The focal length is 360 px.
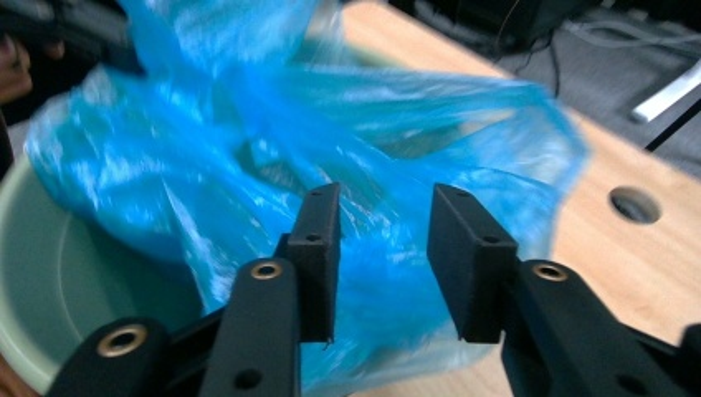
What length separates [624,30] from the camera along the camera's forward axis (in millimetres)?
1656

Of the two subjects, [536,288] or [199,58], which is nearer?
[536,288]

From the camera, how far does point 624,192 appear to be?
0.394m

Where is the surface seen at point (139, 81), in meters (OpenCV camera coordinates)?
(-0.118, -0.065, 0.201)

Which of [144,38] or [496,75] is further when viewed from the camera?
[496,75]

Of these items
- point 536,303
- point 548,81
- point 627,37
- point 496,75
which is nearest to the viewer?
point 536,303

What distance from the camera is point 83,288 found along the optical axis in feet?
0.641

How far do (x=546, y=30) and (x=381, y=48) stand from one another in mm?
1389

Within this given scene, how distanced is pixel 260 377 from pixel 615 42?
2146 millimetres

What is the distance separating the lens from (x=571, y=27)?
1.693m

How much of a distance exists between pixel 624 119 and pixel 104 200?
1.654 m

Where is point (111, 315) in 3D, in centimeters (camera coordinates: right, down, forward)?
(-14.1, 6.9, 21.0)

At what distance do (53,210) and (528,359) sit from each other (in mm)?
223

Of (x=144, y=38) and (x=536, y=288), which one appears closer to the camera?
(x=536, y=288)

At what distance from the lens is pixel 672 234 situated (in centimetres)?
36.1

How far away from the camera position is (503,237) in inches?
2.93

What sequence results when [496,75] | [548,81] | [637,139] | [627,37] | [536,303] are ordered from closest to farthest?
[536,303] < [496,75] < [637,139] < [548,81] < [627,37]

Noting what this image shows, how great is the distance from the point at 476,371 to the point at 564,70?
1.629 meters

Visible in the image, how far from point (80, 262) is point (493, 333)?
215mm

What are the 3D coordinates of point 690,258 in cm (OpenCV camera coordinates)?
(32.8, 5.9, 34.4)

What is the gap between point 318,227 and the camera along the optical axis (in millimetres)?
78

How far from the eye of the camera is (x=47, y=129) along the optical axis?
18.2 cm

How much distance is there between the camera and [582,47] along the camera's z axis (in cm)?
162.3
